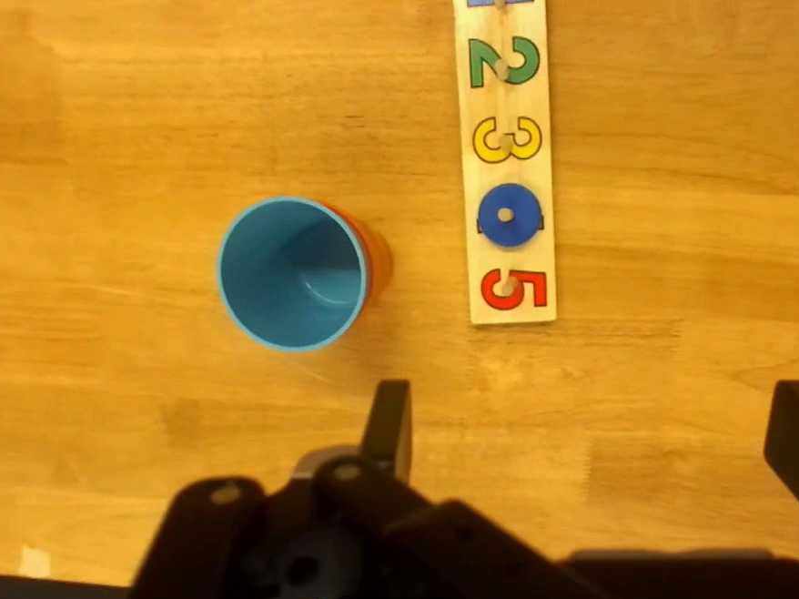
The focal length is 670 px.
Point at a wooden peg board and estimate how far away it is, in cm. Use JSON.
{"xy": [503, 87], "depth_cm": 40.3}
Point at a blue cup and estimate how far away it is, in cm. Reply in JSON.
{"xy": [293, 253], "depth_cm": 41.6}
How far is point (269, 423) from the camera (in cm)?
46.6
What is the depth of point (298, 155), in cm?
43.4
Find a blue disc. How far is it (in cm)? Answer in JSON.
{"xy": [507, 197], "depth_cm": 40.3}
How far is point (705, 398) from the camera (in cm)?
43.4
